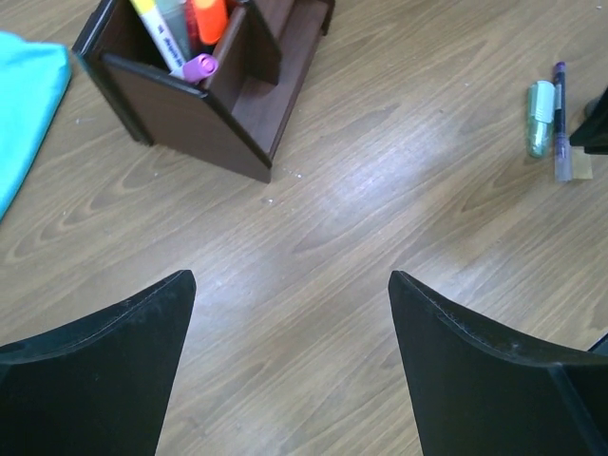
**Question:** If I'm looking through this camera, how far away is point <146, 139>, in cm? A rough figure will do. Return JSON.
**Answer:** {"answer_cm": 35}

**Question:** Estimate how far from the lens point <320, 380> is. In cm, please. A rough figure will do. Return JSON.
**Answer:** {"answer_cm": 34}

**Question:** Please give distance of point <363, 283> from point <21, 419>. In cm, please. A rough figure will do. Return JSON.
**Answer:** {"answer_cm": 32}

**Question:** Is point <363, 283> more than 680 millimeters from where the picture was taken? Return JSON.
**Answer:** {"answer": false}

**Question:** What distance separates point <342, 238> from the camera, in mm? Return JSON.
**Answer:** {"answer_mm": 364}

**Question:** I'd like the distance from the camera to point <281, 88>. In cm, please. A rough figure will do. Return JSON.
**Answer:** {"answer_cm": 34}

